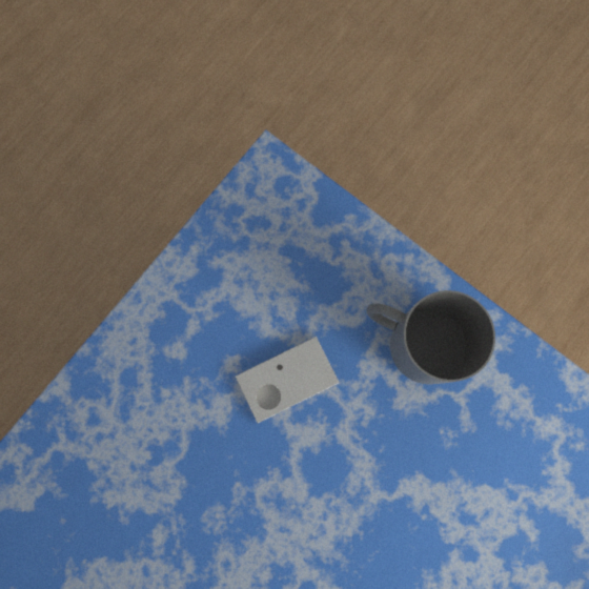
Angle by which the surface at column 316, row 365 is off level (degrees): 0°
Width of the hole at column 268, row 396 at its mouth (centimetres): 2.6 centimetres
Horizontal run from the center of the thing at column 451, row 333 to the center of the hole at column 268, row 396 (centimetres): 17.8 centimetres
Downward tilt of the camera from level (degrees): 80°
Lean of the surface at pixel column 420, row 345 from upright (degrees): 90°
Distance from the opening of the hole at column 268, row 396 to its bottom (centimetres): 0.8 centimetres
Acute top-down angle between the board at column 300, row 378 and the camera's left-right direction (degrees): 26°
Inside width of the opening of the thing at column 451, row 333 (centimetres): 8.1 centimetres
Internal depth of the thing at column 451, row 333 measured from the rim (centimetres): 10.0 centimetres
